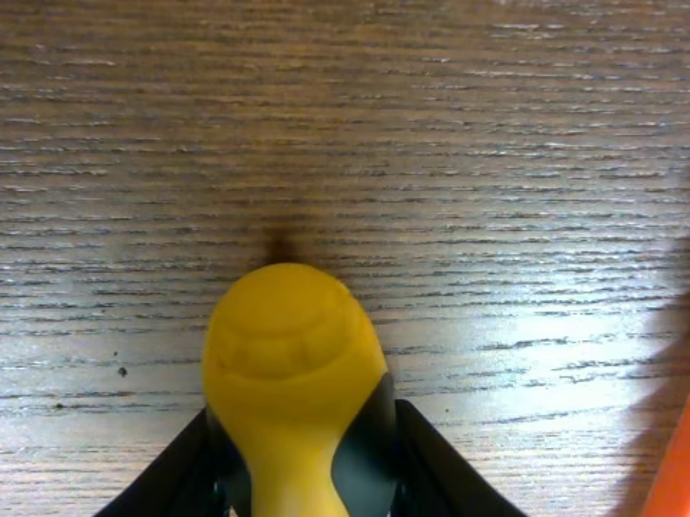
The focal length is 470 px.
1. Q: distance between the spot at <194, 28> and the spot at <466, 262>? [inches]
I'd say 2.3 inches.
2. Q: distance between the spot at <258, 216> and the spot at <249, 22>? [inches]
I'd say 1.1 inches.
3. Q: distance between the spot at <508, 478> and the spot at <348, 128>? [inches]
I'd say 3.7 inches.
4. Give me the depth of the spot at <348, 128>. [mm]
I'd estimate 73 millimetres.
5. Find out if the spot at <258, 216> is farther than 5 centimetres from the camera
Yep
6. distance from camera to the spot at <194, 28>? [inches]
Roughly 2.5 inches.
